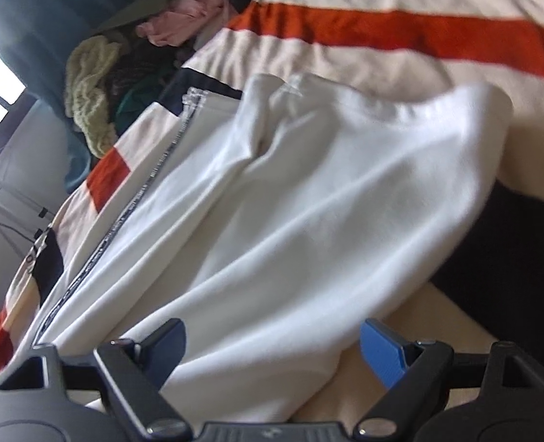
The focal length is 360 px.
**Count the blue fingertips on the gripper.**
Two

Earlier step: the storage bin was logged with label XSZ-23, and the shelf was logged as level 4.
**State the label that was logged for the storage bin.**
XSZ-23

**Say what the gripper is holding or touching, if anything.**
The gripper's jaws are open and don't appear to be holding anything.

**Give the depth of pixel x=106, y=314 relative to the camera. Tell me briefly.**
Pixel x=106, y=314 sits about 31.4 cm away.

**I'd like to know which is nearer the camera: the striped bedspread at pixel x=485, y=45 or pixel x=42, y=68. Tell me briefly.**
That would be the striped bedspread at pixel x=485, y=45.

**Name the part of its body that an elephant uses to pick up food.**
An elephant uses its trunk to pick up food.

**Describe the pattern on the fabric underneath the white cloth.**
It has broad stripes in red-orange, black and a pale cream or beige.

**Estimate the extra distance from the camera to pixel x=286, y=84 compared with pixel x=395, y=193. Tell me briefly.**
That's about 11.9 cm.

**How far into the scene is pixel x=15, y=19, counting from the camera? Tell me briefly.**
Looks like 111.1 cm.

